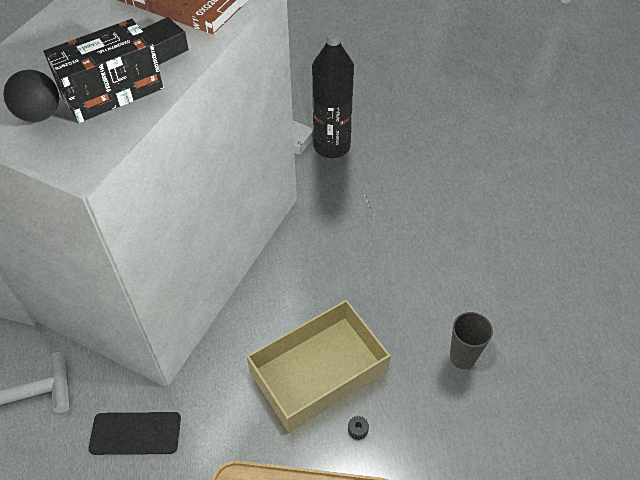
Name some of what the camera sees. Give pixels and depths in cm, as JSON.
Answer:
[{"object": "ball", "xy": [31, 95], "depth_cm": 85.3}, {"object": "phone", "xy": [135, 433], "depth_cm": 119.0}]

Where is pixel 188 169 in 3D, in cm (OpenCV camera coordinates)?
(-19.7, -10.5, 102.2)

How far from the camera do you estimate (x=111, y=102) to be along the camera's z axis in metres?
0.906

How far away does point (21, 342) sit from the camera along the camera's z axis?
1.307 m

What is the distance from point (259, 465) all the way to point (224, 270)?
1.180ft

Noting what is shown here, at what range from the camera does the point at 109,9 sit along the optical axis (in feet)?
3.441

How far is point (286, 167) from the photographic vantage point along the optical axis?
4.547 feet

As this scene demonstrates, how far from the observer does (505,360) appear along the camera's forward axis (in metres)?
1.280

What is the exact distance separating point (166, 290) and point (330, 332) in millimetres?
354

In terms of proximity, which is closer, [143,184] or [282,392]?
[143,184]

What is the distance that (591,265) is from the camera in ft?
4.615

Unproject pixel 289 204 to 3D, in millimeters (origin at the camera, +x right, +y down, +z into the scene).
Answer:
(-66, -77, 1484)

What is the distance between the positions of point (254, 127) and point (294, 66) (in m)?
0.662

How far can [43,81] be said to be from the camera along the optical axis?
0.863 m

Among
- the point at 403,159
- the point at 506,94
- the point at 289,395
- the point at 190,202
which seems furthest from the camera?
the point at 506,94

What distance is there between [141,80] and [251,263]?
0.570 m

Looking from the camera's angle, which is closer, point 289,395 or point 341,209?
point 289,395

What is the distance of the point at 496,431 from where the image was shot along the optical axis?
3.931 feet
